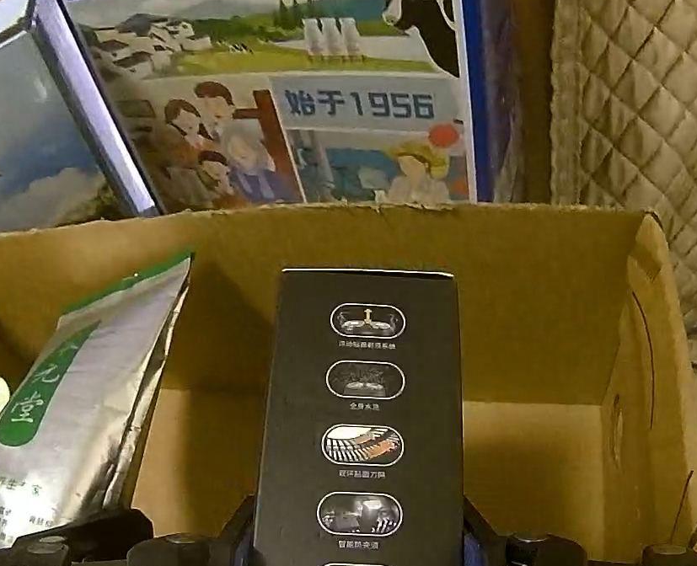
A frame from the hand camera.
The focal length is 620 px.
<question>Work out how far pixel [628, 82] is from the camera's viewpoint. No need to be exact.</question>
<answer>Approximately 15in.</answer>
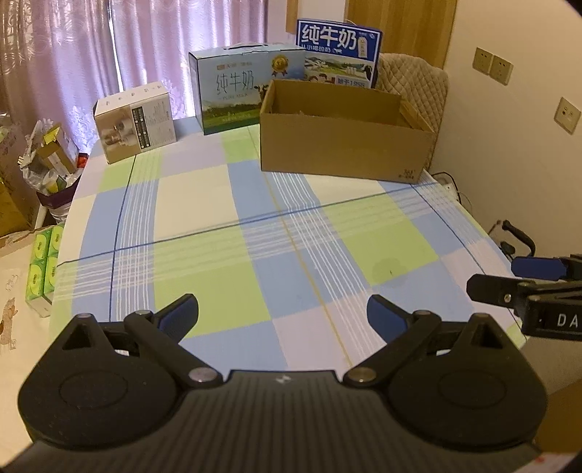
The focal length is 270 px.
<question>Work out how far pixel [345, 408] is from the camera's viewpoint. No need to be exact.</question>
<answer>Approximately 2in.</answer>
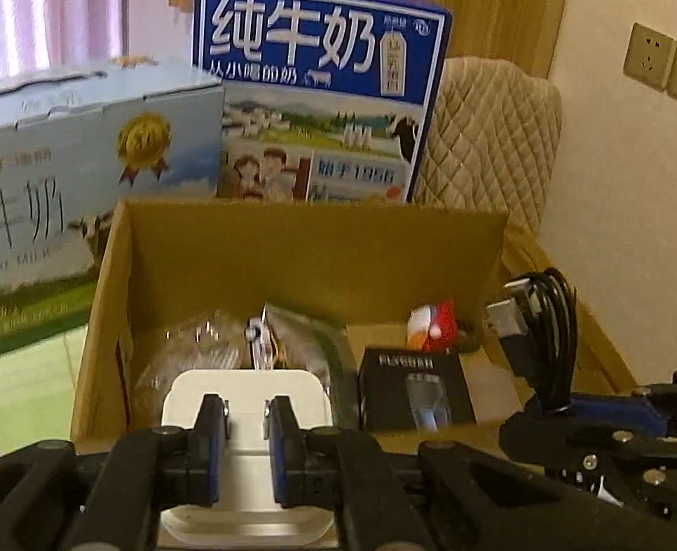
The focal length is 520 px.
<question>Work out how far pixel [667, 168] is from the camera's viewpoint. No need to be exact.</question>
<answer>Approximately 28in.</answer>
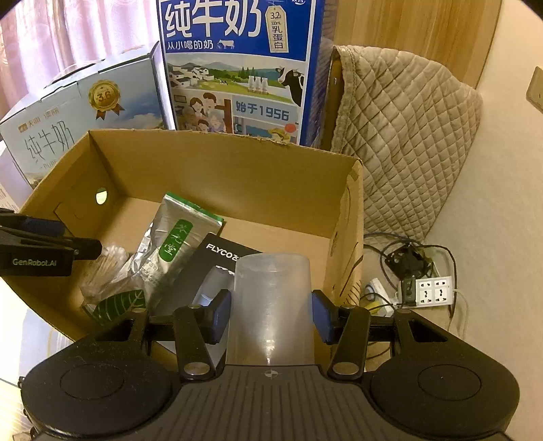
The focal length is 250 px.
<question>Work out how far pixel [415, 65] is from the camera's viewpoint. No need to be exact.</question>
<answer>Approximately 13in.</answer>
